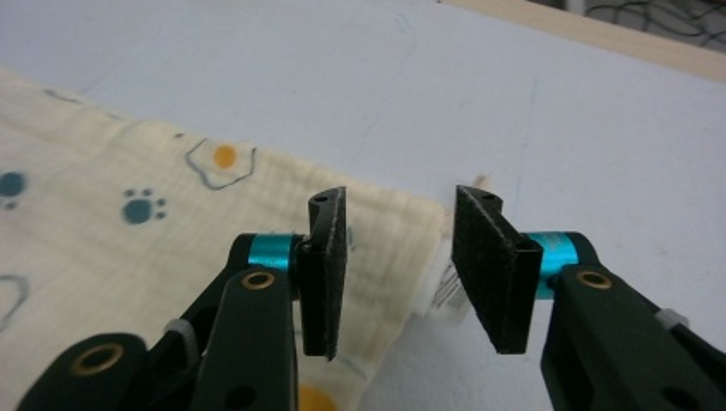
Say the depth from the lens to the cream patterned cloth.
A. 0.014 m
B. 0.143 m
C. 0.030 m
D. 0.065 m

B.

